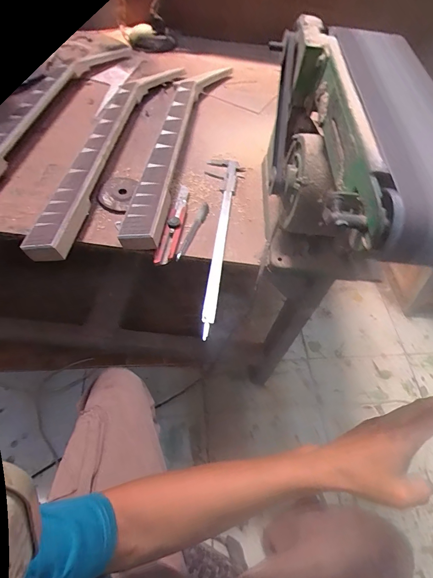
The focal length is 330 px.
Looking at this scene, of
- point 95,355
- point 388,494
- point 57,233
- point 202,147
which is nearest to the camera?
point 388,494

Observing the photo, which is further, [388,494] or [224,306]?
[224,306]

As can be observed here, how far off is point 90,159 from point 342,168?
0.47 metres

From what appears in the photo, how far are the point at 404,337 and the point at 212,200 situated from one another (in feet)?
3.63

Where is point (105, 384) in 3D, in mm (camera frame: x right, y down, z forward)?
(-211, 181, 633)

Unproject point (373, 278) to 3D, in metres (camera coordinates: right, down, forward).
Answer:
(0.271, -0.019, 0.577)

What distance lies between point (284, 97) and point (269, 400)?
3.073 ft

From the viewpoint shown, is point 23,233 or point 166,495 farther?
point 23,233

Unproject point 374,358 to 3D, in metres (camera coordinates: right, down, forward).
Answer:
(0.606, 0.267, 1.280)

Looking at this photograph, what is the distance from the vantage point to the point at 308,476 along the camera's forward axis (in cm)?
35.8

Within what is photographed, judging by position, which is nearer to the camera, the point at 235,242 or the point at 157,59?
the point at 235,242

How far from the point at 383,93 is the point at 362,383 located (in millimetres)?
1061

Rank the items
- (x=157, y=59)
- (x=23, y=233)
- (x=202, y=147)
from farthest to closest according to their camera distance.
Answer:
(x=157, y=59) → (x=202, y=147) → (x=23, y=233)

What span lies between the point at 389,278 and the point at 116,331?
114.8 cm

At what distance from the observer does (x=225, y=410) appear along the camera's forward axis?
113.5cm

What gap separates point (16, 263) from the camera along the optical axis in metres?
1.27

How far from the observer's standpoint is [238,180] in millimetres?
672

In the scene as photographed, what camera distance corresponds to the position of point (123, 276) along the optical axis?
3.904 feet

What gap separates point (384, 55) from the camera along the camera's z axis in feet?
1.37

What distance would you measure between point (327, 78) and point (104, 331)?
32.63 inches

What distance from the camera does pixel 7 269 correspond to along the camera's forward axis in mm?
1291

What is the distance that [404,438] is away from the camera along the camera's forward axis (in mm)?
357

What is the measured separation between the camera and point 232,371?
1163 millimetres
